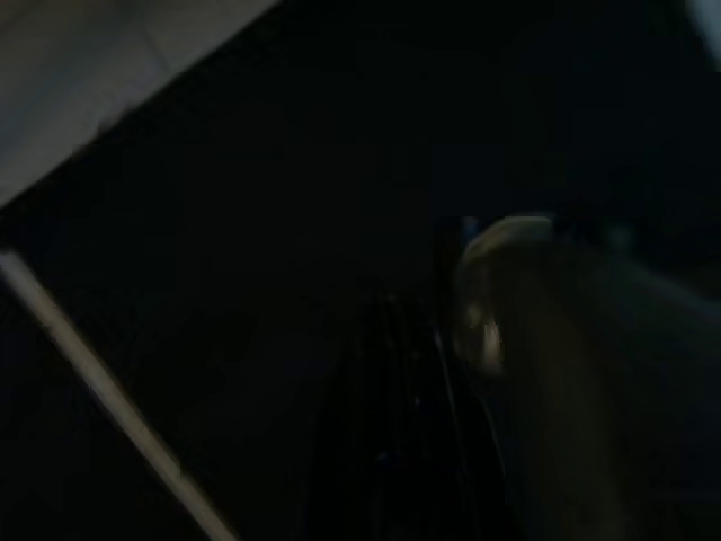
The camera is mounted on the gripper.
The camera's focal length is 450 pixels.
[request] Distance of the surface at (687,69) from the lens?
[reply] 56 cm
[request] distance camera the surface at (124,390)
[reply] 59 cm
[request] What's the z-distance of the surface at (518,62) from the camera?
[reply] 54 cm
